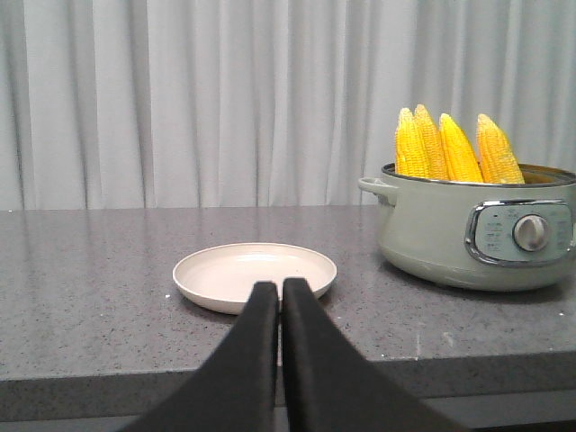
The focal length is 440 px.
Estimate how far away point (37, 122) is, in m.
0.938
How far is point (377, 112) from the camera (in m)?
0.998
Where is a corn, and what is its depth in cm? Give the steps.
Position in the image: (454, 148)
Edge pixels: (444, 152), (470, 145)
Span in pixels = sqrt((470 - 444)^2 + (152 - 145)^2) = 27 px
True span: about 3.9 cm
Distance = focal length * true span / span in pixels = 440 * 3.9 / 27 = 63.6 cm
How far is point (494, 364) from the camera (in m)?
0.411
